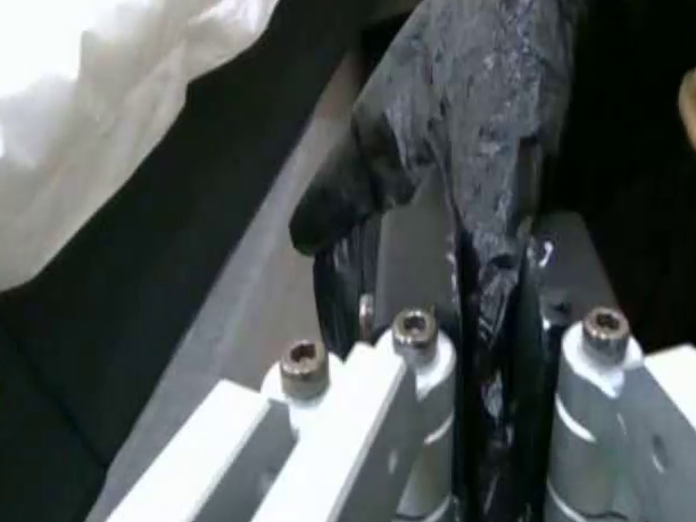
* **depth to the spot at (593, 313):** 3 in
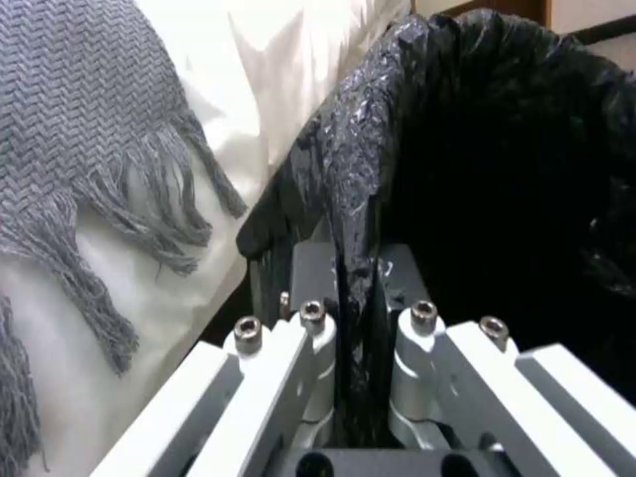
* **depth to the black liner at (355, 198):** 4 in
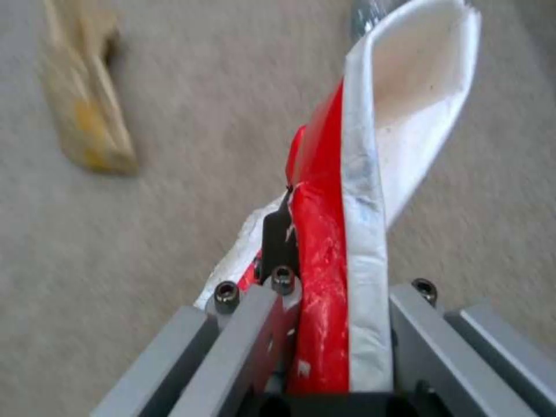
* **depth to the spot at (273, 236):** 5 in
